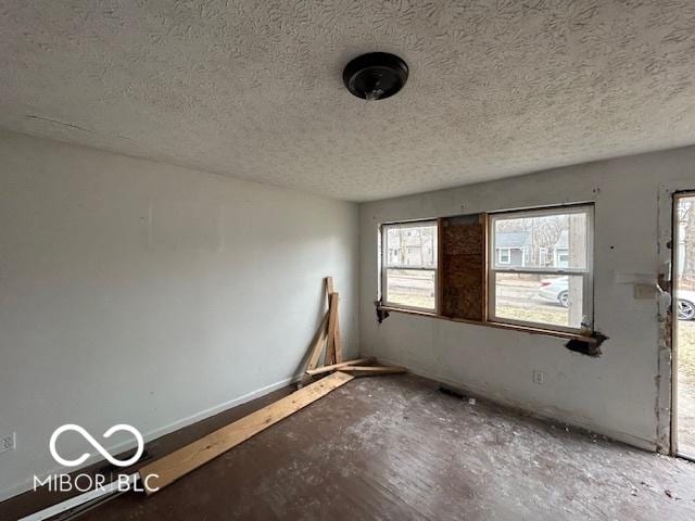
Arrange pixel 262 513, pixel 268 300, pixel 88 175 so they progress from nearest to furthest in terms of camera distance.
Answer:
pixel 262 513, pixel 88 175, pixel 268 300

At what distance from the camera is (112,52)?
43.1 inches

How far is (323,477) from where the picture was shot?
193 cm

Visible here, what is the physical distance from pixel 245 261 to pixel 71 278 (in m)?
1.33

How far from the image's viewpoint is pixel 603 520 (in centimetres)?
161

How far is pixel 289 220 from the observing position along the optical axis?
3.34 m

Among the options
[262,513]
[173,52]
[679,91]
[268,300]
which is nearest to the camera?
[173,52]

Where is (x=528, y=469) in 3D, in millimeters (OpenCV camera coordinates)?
(1314, 1519, 2002)

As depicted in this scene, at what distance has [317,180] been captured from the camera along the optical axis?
2.95 meters

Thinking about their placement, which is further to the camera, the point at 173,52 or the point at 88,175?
the point at 88,175

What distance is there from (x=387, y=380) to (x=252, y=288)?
2.01 metres

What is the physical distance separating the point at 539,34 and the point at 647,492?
278 cm

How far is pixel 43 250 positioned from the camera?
6.19 feet

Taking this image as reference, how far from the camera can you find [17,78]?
4.09 ft

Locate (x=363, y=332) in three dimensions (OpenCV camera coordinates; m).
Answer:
(0.24, 1.11, 4.24)

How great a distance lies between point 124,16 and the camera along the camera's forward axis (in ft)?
3.04

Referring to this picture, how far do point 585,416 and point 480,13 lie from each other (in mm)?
3196

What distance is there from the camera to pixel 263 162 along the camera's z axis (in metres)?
2.37

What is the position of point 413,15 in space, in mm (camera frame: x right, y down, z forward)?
(222, -826, 929)

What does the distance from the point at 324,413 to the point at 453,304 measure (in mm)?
1914

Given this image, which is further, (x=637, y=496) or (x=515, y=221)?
(x=515, y=221)

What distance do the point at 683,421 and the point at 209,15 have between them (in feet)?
14.3

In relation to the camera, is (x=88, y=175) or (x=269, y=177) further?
(x=269, y=177)
